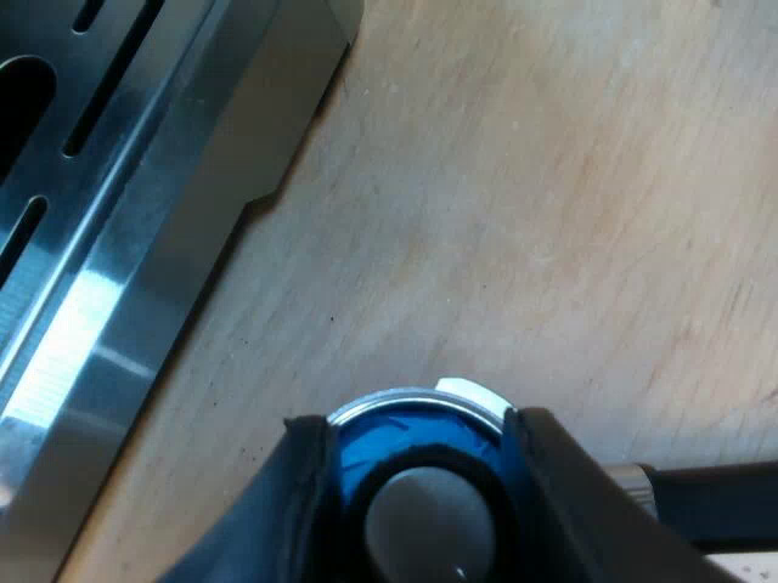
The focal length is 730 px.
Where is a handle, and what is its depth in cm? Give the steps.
Pixel: (717, 491)
Opposite edges: (711, 468), (715, 552)
Span in pixels = √((715 - 711)² + (552 - 468)²) = 84 px
Actual span ≈ 2.1 cm
Depth = focal length · actual span / span in pixels = 730 · 2.1 / 84 = 18.2 cm
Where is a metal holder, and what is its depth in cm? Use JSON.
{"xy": [407, 397], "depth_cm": 16.6}
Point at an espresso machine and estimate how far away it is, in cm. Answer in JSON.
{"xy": [122, 243], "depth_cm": 18.1}
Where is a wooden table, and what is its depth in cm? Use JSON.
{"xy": [547, 219], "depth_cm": 23.4}
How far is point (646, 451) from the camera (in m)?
0.215
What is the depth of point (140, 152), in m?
0.184
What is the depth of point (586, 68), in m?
0.247
